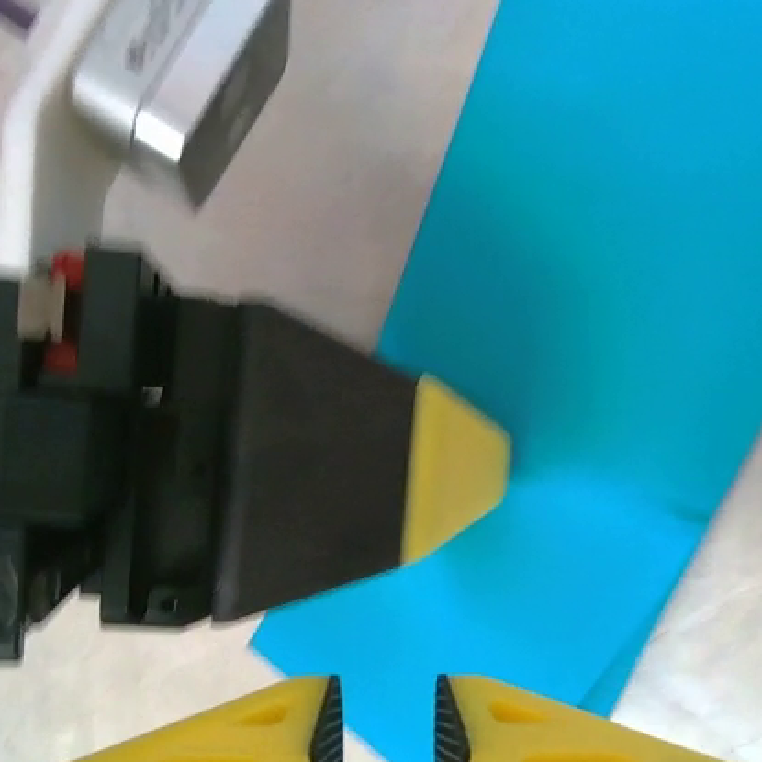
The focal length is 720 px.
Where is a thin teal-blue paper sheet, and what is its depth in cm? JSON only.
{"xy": [669, 169], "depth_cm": 15.2}
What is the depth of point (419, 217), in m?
0.189
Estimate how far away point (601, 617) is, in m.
0.161
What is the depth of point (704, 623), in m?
0.148
